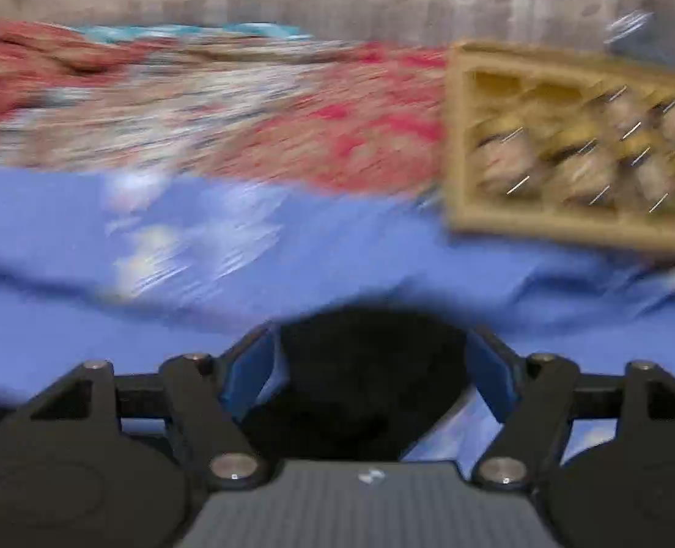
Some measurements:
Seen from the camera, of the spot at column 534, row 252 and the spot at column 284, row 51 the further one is the spot at column 284, row 51.
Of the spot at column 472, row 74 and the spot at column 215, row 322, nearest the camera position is the spot at column 215, row 322.
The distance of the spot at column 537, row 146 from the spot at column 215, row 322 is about 40.3 cm.
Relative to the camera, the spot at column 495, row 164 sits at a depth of 46.8 cm.
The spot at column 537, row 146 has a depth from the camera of 48.5 cm.
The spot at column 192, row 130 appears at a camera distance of 53.6 cm.
